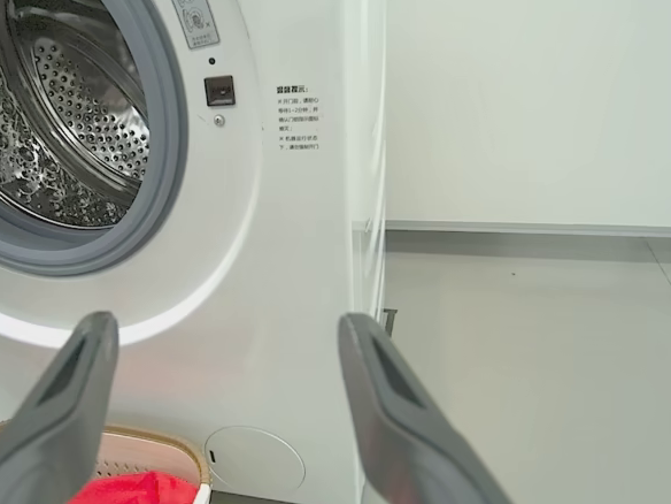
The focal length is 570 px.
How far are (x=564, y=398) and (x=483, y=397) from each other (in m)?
0.101

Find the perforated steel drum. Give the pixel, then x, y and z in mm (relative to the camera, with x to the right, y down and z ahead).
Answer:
(45, 96), at (-419, -232, 776)

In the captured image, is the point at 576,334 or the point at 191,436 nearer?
the point at 191,436

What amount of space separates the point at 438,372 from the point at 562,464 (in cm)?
20.6

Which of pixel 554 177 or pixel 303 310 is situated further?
pixel 554 177

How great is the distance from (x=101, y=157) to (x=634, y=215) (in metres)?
0.859

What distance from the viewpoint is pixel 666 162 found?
100.1cm

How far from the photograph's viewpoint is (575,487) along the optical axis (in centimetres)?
67.1

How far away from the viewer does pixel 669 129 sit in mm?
975

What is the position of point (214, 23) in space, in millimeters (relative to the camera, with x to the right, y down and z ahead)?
(-84, -156, 395)

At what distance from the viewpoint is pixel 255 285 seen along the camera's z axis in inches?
18.32

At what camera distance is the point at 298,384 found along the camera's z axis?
1.673ft

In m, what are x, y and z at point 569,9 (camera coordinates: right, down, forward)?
(0.312, -0.333, 0.908)

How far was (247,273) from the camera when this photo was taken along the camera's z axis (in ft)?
1.511

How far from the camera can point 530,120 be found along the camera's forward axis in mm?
992

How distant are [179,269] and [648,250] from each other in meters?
0.978

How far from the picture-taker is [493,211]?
1.079m
